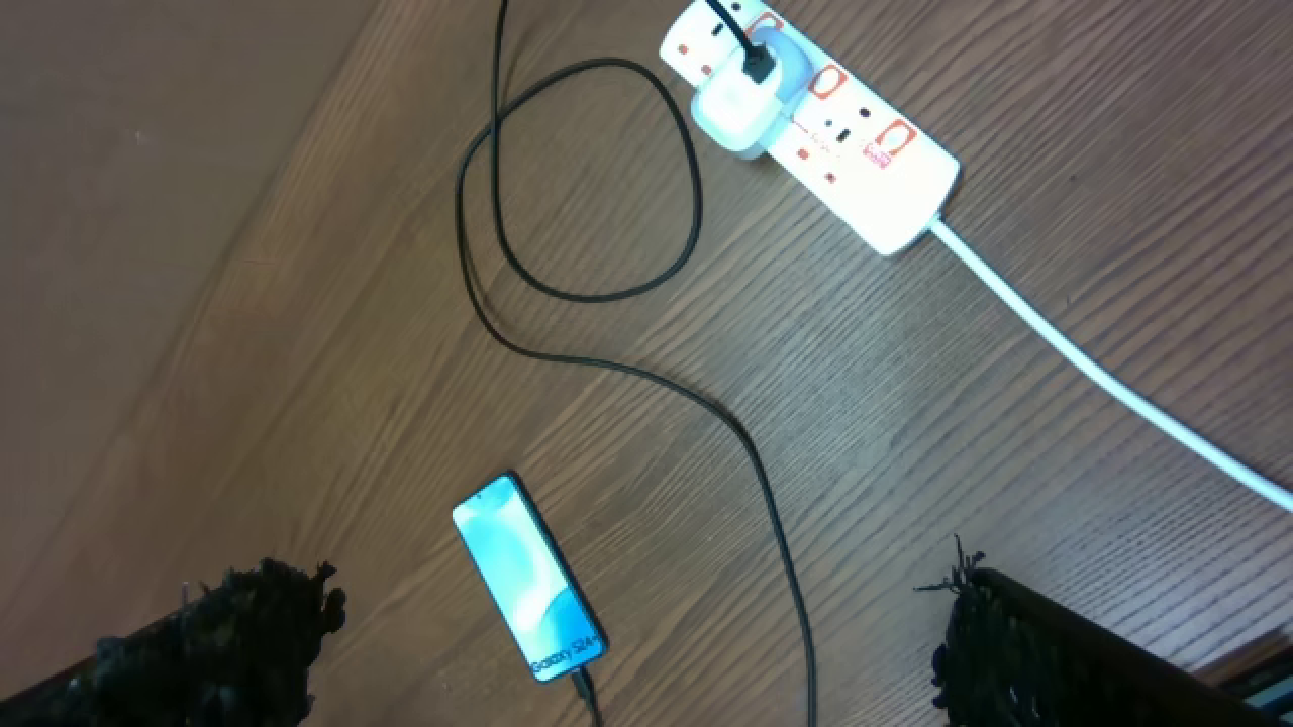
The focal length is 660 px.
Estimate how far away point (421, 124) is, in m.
0.548
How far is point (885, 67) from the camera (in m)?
0.397
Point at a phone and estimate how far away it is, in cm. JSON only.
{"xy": [510, 544], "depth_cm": 52.4}
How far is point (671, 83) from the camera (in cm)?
45.5
